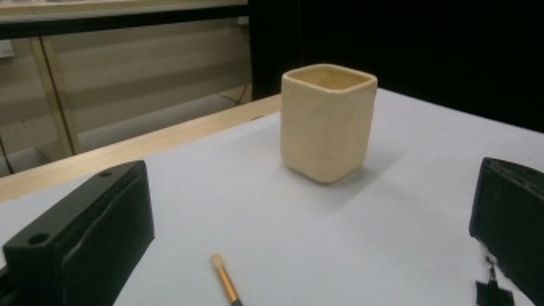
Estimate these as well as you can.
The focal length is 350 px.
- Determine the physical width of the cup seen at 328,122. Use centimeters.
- Probably around 9.7 cm.
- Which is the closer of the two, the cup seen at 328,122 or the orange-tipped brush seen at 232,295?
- Looks like the orange-tipped brush.
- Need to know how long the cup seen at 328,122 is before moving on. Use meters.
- I'd guess 0.140 m.
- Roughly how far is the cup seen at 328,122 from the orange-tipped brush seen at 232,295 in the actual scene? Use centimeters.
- Approximately 18.2 cm.
